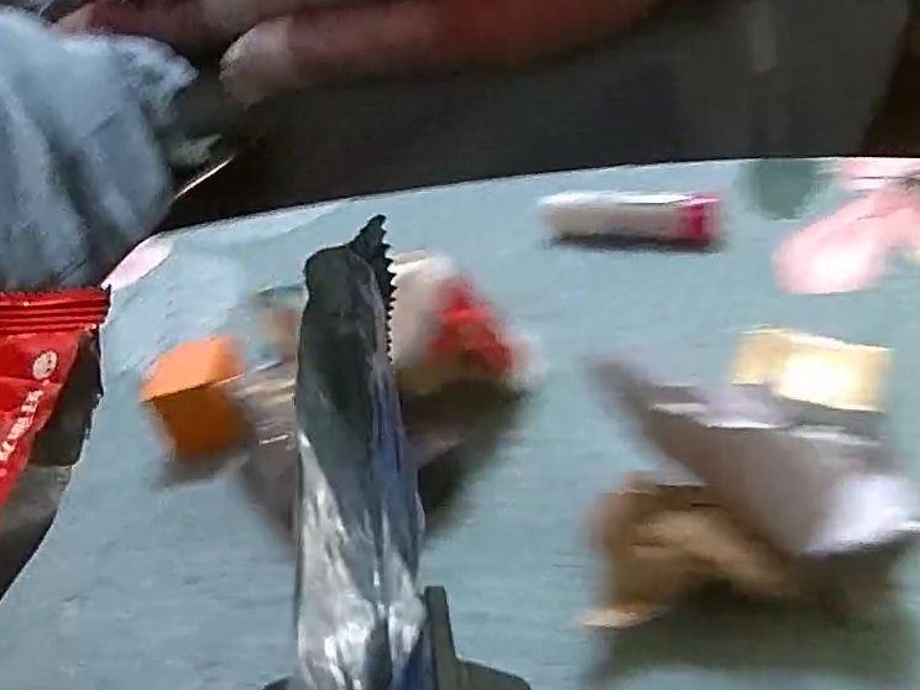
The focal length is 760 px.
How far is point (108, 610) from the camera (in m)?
0.279
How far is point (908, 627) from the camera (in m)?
0.175
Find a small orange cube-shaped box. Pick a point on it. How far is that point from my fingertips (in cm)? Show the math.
Where the fingertips would meet: at (404, 630), depth ≈ 12.9 cm
Small orange cube-shaped box: at (184, 388), depth ≈ 31.5 cm
Forward = object depth − fingertip depth = 31.5 − 12.9 = 18.6 cm
Right of the fingertips ≈ -9.2 cm
Down from the fingertips ≈ -5.0 cm
Total distance = √(forward² + right² + down²) = √(18.6² + (-9.2)² + (-5.0)²) = 21.3 cm
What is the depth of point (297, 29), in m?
0.758
